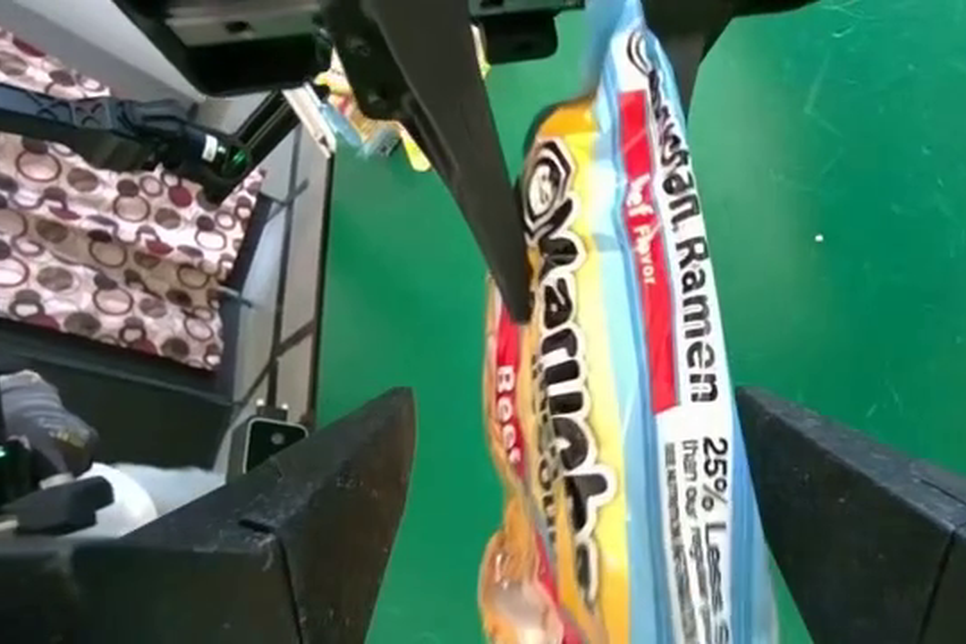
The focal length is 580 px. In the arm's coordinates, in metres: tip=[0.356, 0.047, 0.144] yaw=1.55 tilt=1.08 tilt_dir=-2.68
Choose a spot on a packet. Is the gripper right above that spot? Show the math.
Packet: pixel (616, 306)
Going straight down, the gripper lands at: (586, 419)
Gap right in the picture ≈ 0.016 m
Gap up in the picture ≈ 0.012 m
Picture right, in the arm's axes = (cos(yaw), sin(yaw)) = (cos(1.55), sin(1.55)) = (0.021, 1.000)
Picture up, in the arm's axes = (-sin(yaw), cos(yaw)) = (-1.000, 0.021)
Move = gap right × picture right + gap up × picture up = 0.016 × (0.021, 1.000) + 0.012 × (-1.000, 0.021) = (-0.012, 0.016) m
New position = tip + move = (0.356, 0.047) + (-0.012, 0.016) = (0.344, 0.063) m
Length of the move = √((-0.012)² + 0.016²) = 0.02000 m
Lined up (within 0.02 m)? 0.02000 ≥ 0.02, so no
